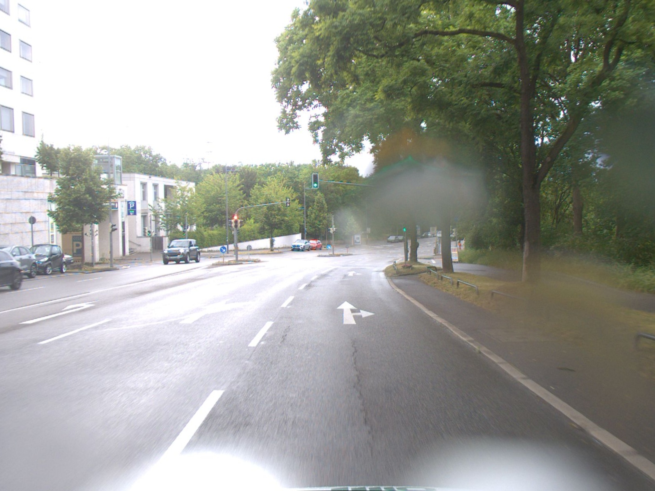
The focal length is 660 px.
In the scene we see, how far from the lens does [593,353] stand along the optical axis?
881cm

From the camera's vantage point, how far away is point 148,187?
260 ft

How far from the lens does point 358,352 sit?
9.56 m

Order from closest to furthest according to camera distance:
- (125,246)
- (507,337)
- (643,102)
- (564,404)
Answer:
1. (564,404)
2. (507,337)
3. (643,102)
4. (125,246)

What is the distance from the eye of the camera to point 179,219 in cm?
7776

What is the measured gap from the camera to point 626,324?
10544 millimetres

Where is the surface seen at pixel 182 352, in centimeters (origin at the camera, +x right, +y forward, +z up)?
(-207, 950, -145)

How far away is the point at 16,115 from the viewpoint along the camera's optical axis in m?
56.6

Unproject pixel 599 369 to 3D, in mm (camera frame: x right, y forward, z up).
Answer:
(3230, 7762, -1409)

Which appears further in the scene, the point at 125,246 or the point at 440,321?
the point at 125,246

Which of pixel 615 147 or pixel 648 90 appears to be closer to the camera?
pixel 648 90

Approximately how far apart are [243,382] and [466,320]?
21.6ft

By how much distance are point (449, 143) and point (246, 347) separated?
1750cm

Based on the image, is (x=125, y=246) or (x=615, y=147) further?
(x=125, y=246)

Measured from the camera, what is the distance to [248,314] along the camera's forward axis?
14.4 m

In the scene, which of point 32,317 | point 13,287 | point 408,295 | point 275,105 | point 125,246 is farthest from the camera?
point 125,246

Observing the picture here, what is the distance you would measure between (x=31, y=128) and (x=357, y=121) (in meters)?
47.5

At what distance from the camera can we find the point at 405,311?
15.4 m

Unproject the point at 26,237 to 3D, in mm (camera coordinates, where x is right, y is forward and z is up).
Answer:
(-21190, 47357, 522)

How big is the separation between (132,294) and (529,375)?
602 inches

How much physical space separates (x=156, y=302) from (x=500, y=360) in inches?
438

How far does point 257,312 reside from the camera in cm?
1499

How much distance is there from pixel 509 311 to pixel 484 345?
4.37m
